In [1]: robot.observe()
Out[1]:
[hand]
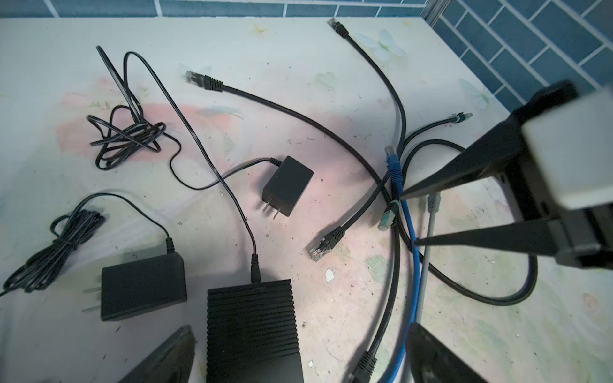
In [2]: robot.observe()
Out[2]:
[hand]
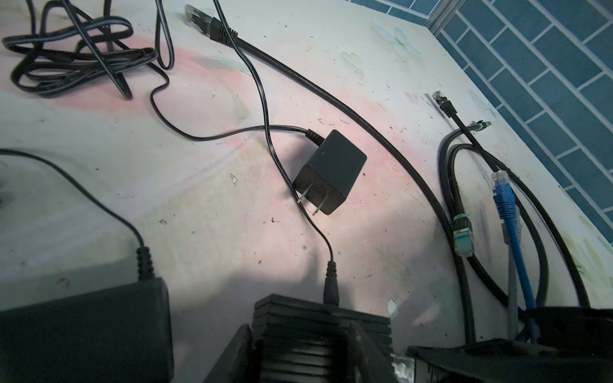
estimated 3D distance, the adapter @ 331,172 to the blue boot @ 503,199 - 18 centimeters
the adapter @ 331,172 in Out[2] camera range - 14 centimeters
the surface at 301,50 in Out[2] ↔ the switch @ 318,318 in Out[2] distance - 26 centimeters
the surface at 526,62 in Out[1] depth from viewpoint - 47 centimeters
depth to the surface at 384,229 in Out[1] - 24 centimeters
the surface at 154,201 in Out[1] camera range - 21 centimeters
